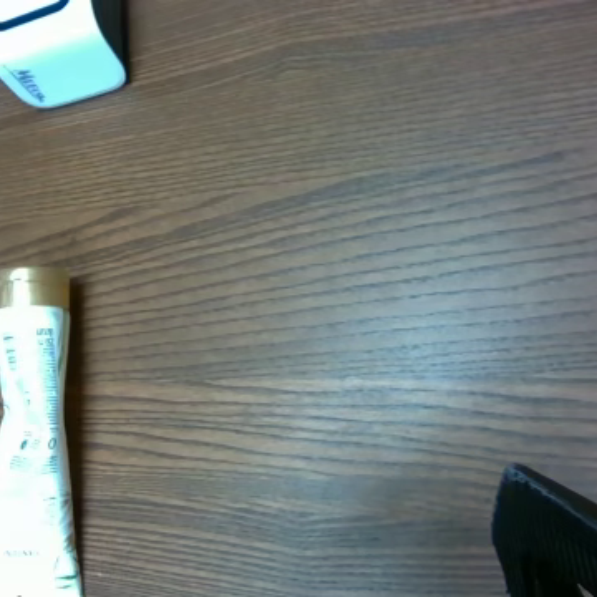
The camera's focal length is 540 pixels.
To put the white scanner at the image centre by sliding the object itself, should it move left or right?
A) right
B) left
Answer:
A
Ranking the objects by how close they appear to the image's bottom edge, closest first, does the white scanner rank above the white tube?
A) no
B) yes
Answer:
A
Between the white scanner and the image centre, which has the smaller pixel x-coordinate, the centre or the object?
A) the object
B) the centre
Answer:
A
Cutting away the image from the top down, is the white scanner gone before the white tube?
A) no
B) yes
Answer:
B
